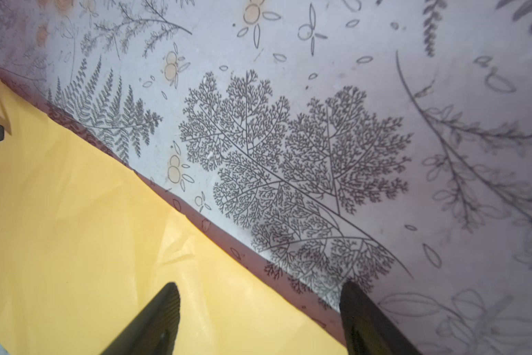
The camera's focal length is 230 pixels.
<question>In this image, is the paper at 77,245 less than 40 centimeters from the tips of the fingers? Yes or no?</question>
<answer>Yes.</answer>
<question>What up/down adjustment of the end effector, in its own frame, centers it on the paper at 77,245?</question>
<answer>Down by 6.0 centimeters.</answer>
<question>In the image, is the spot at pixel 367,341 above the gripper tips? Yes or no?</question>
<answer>No.</answer>
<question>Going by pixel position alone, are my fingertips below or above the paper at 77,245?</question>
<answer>Below.</answer>
